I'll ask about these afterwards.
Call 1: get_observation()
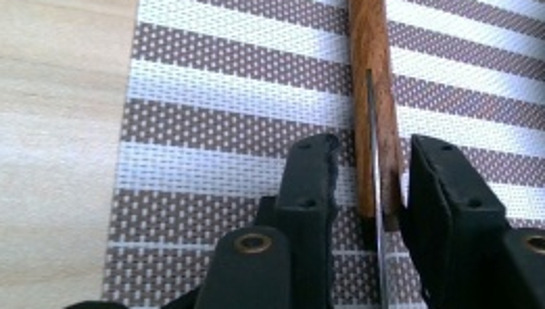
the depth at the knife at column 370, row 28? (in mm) Around 117 mm.
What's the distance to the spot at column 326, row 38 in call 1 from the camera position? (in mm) Around 137 mm.
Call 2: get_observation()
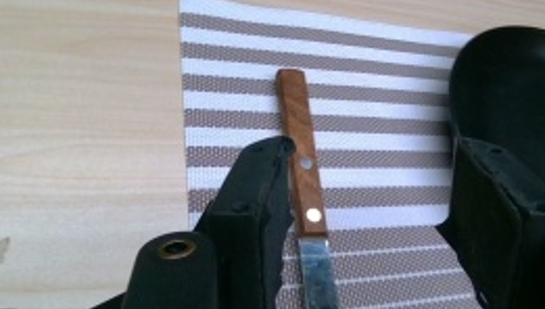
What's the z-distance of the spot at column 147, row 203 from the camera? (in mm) Around 200 mm.
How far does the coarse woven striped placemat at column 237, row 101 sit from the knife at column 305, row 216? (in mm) Around 73 mm.
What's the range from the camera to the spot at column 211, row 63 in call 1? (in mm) Around 121 mm.
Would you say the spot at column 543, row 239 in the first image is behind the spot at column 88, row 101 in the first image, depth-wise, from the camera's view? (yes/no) No.
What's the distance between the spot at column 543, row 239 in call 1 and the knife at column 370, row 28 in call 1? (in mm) Around 72 mm.
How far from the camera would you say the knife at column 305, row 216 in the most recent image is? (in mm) Around 205 mm.
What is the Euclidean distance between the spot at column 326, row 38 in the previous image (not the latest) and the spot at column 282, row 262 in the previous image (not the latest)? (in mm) Around 90 mm.
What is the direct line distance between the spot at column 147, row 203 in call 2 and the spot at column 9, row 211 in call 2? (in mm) Around 49 mm.
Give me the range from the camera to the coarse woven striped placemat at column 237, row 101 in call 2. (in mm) Around 240 mm.
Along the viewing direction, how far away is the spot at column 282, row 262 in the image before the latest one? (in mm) Around 64 mm.
